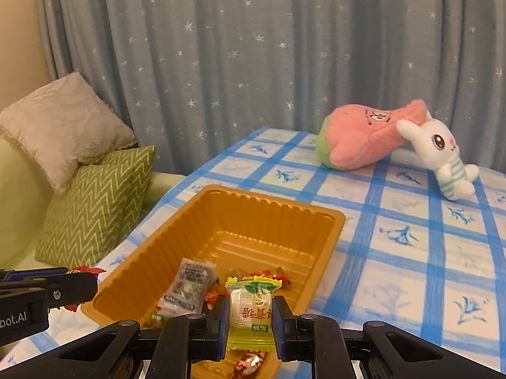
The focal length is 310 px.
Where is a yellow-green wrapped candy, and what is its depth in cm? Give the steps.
Position in the image: (253, 310)
Edges: (251, 352), (253, 276)
Span in pixels = √((253 - 251)² + (352 - 276)²) = 76 px
Physical span ≈ 3.8 cm
Distance from the camera = focal length · physical span / span in pixels = 310 · 3.8 / 76 = 15.5 cm
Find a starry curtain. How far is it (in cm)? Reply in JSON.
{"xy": [291, 28], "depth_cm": 68.7}
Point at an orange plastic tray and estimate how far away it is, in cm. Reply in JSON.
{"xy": [316, 228], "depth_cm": 40.8}
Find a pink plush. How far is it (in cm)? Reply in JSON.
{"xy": [369, 135], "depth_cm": 54.0}
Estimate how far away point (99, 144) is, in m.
1.020
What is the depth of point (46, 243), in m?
0.898
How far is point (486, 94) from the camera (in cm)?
52.9
